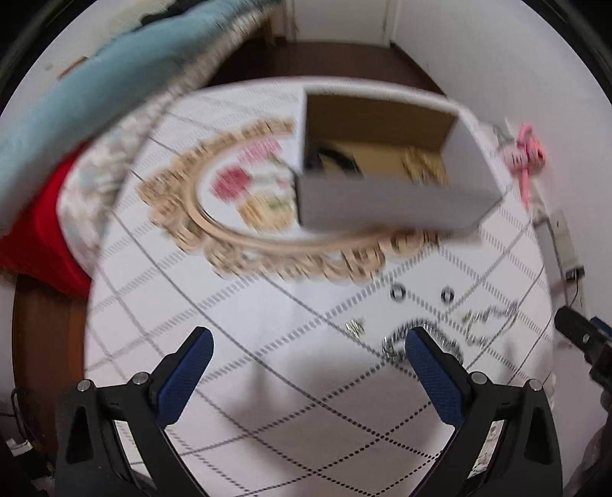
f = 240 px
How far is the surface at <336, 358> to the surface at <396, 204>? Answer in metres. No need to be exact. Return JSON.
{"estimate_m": 0.13}

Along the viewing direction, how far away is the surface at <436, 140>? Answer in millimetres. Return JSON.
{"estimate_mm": 221}

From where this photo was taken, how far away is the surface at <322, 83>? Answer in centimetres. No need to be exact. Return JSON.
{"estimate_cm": 30}

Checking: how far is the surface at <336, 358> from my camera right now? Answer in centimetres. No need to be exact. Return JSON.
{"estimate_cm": 17}

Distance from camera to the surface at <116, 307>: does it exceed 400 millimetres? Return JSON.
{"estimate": false}

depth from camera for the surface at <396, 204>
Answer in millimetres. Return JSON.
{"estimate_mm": 168}

